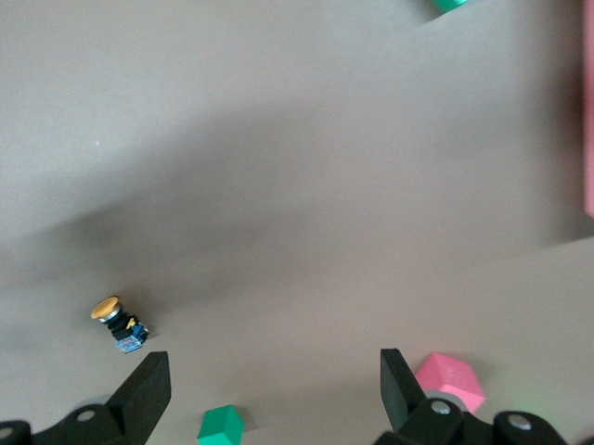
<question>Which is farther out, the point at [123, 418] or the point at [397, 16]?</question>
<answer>the point at [397, 16]</answer>
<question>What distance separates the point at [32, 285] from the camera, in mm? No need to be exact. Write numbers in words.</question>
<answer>five hundred seven millimetres</answer>
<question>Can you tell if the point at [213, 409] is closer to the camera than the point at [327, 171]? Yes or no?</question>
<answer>no</answer>
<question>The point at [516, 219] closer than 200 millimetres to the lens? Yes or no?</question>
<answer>no</answer>
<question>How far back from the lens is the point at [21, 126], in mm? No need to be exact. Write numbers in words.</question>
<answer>four hundred fifteen millimetres</answer>
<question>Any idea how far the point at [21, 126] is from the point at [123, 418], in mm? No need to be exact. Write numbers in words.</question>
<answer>four hundred forty-one millimetres</answer>
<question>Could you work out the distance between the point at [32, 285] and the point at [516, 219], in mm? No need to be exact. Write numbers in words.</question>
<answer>six hundred fifty-one millimetres</answer>
